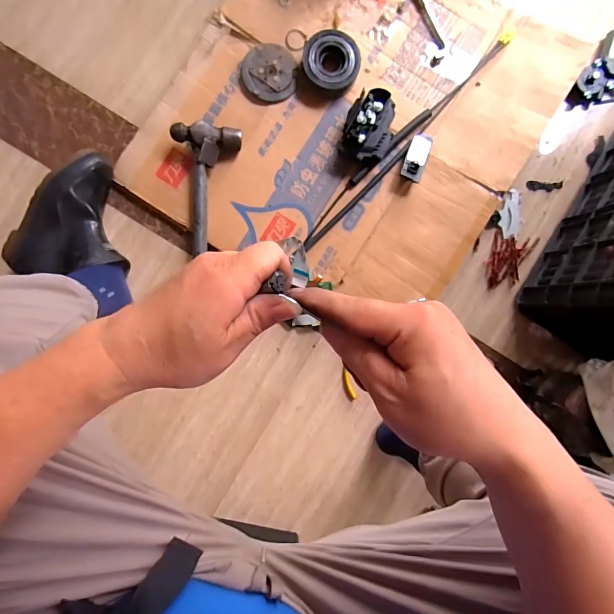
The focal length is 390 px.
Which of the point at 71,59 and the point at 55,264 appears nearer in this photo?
the point at 55,264

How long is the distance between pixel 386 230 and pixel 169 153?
424mm

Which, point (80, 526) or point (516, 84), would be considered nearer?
point (80, 526)

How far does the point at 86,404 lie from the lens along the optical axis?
0.228 metres

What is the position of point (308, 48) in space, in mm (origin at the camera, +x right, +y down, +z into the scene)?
(3, -458, 692)

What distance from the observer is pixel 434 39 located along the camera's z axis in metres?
0.739

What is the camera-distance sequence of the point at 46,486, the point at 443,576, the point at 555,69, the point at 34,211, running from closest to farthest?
1. the point at 46,486
2. the point at 443,576
3. the point at 34,211
4. the point at 555,69

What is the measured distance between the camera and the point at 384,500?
29.75 inches

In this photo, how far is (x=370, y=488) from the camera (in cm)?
74.8

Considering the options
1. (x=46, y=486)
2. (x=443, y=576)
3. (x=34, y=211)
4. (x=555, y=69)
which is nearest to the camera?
(x=46, y=486)

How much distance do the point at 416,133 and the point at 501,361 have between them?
47.0 centimetres

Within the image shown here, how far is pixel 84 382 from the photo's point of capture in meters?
0.222

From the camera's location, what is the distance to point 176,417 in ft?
2.385

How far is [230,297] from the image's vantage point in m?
0.224

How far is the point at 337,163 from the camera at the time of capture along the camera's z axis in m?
0.727

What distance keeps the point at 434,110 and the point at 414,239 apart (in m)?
0.244

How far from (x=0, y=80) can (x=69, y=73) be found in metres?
0.131

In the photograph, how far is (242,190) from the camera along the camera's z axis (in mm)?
719

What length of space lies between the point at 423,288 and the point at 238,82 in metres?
0.511

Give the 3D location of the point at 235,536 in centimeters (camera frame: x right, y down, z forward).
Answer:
(-8.0, 25.6, 43.6)

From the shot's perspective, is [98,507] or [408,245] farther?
[408,245]

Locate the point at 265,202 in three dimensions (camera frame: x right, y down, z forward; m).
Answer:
(-0.076, -0.194, 0.726)

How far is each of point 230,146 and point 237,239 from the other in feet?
0.538
